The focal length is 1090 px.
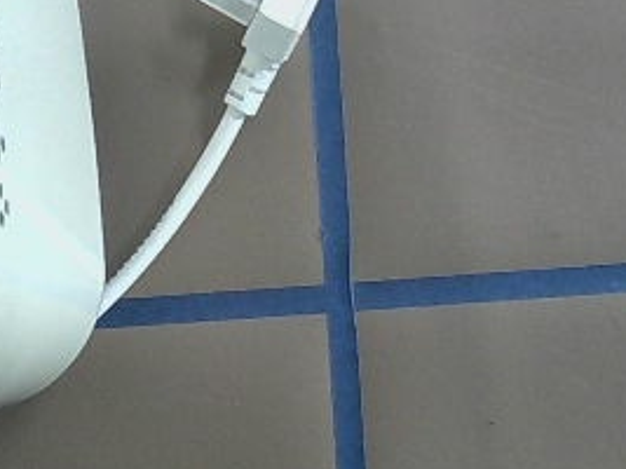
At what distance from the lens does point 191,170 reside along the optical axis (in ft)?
1.24

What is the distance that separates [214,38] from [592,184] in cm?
13.7

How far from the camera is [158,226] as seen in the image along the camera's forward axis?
1.225 feet

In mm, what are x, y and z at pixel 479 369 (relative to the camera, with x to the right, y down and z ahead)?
(57, 46, 375)

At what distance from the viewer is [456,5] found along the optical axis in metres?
0.38

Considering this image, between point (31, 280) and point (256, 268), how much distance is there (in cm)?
13.3

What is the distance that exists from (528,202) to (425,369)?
0.07m

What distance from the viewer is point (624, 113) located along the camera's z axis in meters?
0.38

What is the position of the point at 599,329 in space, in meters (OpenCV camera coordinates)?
(0.097, 0.033, 0.376)

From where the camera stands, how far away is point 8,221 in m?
0.23

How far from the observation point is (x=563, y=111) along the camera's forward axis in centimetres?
38.0

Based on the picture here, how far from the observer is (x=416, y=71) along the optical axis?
381 mm

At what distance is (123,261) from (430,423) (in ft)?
0.39

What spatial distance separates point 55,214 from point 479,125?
0.16 metres

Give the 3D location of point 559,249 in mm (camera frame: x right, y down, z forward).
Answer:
(83, 6, 378)

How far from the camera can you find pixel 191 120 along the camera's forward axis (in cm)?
37.8

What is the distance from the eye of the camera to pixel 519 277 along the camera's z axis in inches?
14.85

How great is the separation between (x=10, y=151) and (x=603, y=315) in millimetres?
220
